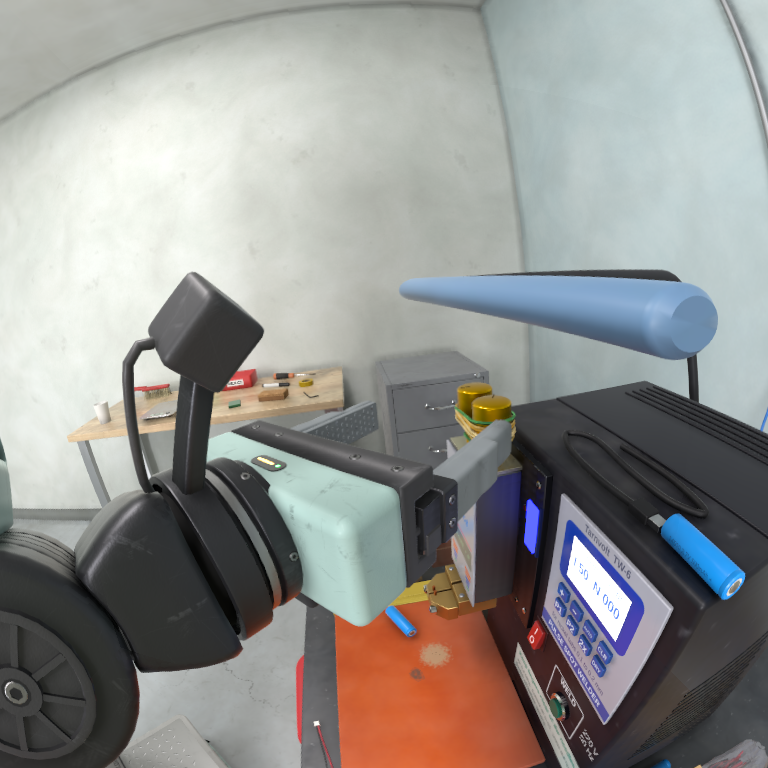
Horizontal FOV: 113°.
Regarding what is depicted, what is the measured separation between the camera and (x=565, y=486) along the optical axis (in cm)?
22.0

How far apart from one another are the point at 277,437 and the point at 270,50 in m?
2.229

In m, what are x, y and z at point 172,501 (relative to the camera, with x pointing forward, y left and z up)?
(0.113, 0.070, -0.039)

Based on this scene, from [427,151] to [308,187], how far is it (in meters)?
0.615

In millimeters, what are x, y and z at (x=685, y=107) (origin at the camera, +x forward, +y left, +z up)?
(637, -817, 750)

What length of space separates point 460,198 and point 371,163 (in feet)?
1.551

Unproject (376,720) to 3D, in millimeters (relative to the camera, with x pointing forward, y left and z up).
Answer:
(286, 7, -334)

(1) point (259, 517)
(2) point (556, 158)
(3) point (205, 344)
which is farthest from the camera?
(2) point (556, 158)

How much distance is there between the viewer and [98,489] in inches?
55.17

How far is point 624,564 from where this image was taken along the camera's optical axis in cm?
15.4

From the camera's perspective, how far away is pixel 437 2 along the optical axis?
141.0 centimetres

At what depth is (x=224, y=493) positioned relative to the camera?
11.8cm

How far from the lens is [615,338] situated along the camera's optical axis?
7.1 centimetres

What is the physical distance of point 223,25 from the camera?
4.425 feet

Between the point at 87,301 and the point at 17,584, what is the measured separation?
2.277m

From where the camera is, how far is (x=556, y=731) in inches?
8.39

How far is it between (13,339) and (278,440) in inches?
106.37

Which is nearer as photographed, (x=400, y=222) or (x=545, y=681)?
(x=545, y=681)

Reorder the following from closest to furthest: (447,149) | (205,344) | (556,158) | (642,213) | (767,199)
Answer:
1. (205,344)
2. (767,199)
3. (642,213)
4. (556,158)
5. (447,149)

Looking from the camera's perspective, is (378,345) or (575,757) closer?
(575,757)

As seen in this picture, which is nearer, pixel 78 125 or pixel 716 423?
pixel 716 423

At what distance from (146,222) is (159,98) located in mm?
714

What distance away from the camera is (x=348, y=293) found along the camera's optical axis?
1.838m
